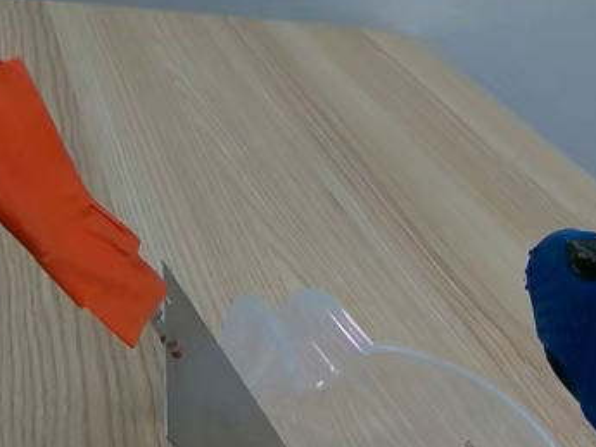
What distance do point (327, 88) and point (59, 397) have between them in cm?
38.6

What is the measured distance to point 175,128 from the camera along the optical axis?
46.4 cm

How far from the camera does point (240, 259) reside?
36.2 centimetres

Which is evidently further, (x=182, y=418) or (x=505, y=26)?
(x=505, y=26)

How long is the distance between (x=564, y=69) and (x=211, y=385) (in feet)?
2.277

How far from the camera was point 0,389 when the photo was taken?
10.33 inches

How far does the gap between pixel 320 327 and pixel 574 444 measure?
0.423 feet

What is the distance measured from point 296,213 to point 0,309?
0.586 ft

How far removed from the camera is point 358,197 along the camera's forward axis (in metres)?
0.443

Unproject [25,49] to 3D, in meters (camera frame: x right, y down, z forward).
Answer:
(-0.206, -0.132, 0.515)

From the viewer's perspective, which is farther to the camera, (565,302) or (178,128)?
(178,128)

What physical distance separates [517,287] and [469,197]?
0.097 metres

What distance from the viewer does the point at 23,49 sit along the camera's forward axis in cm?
51.5

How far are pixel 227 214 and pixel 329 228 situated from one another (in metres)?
0.061

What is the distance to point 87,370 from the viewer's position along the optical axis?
0.916 ft

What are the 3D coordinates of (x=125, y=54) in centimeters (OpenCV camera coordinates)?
(-13.8, -13.6, 54.8)

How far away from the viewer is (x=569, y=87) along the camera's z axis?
73.5 cm

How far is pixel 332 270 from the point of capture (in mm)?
372

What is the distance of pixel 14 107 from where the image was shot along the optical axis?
0.096 m

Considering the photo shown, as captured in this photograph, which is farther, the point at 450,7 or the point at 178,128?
the point at 450,7

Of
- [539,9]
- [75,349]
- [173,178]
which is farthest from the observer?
[539,9]

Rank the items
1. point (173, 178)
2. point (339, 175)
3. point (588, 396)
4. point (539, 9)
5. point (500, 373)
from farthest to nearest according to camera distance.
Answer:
point (539, 9) → point (339, 175) → point (173, 178) → point (500, 373) → point (588, 396)

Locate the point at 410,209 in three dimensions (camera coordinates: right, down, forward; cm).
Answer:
(7.4, -0.9, 44.6)
